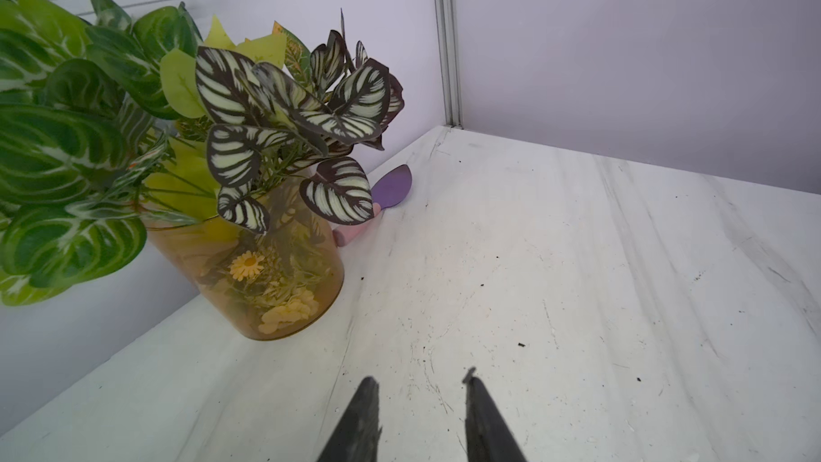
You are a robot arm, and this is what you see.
Do you know how far the fingertips are from the amber pot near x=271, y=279?

10.0 inches

